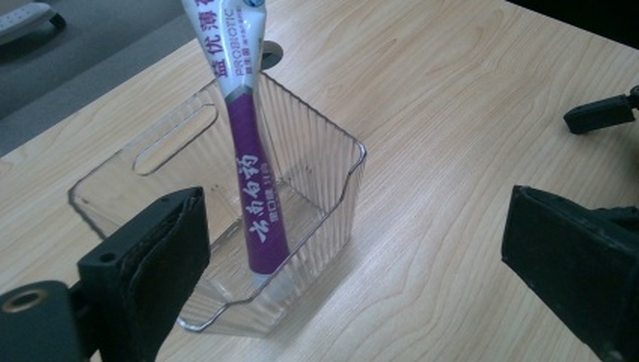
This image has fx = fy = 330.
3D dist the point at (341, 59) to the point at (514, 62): 17.4 cm
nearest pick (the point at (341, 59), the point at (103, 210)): the point at (103, 210)
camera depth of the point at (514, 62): 32.6 cm
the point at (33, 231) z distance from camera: 26.6 cm
